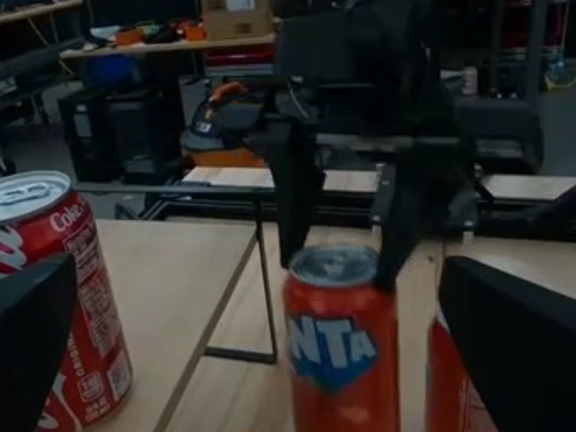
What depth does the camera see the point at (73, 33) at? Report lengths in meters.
Somewhere near 3.934 meters.
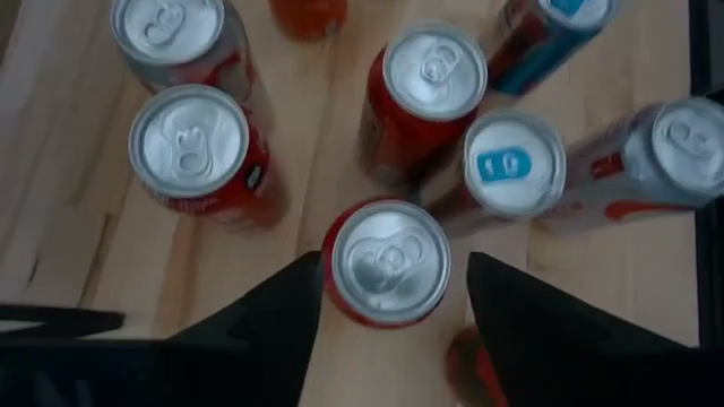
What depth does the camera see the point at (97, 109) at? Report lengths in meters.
Somewhere near 0.287 meters.
